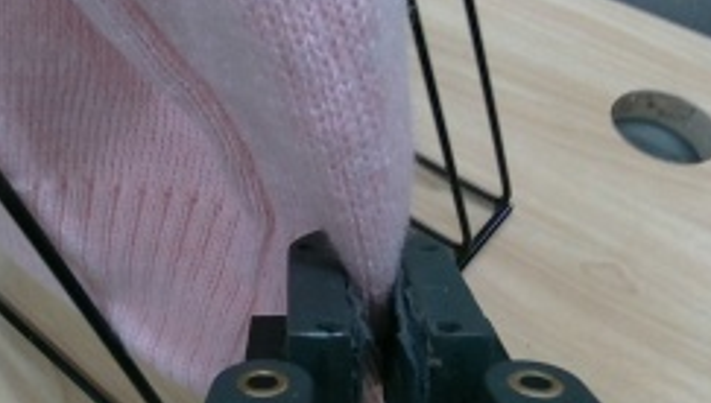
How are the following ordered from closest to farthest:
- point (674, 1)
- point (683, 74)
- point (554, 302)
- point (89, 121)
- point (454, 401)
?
point (454, 401) < point (89, 121) < point (554, 302) < point (683, 74) < point (674, 1)

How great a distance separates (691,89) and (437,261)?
0.282 meters

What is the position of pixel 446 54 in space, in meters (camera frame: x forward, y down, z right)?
(0.328, -0.074, 0.045)

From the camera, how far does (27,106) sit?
0.129 metres

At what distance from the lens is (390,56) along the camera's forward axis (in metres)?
0.083

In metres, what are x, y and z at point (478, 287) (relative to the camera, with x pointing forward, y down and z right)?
(0.237, 0.032, 0.045)

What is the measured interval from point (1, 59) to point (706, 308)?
0.241 metres

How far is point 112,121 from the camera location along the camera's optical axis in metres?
0.138

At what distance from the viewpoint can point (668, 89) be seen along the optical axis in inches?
12.82

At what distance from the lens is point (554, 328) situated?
228 mm

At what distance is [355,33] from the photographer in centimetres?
8.0

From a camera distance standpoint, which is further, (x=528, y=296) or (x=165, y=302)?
(x=528, y=296)

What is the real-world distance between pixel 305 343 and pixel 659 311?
20.0cm

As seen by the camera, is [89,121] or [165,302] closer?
[89,121]

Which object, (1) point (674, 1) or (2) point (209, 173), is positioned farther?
(1) point (674, 1)

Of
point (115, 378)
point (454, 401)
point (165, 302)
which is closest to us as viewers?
point (454, 401)

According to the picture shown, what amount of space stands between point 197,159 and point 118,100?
0.021m

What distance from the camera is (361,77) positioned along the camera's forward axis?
82 millimetres

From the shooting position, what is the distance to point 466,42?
1.103ft

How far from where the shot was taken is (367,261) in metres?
0.094

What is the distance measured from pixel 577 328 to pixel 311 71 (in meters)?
0.181

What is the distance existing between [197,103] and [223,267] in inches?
1.92

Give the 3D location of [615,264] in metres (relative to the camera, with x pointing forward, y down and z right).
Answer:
(0.250, 0.024, 0.099)
